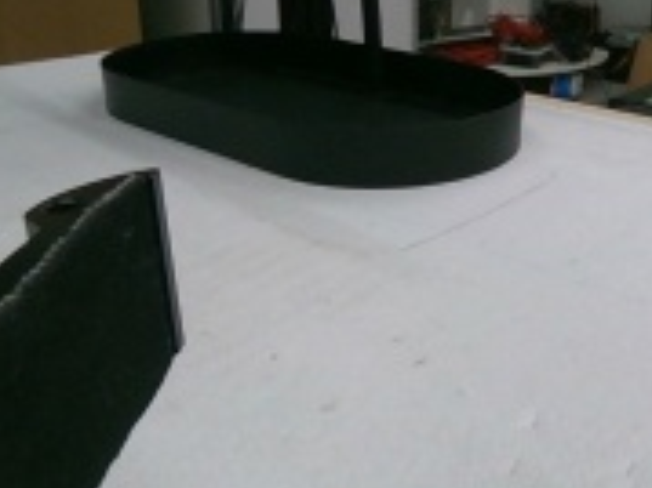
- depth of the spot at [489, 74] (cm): 46.0
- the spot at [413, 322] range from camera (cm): 26.1
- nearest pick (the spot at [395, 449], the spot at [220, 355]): spot at [395, 449]
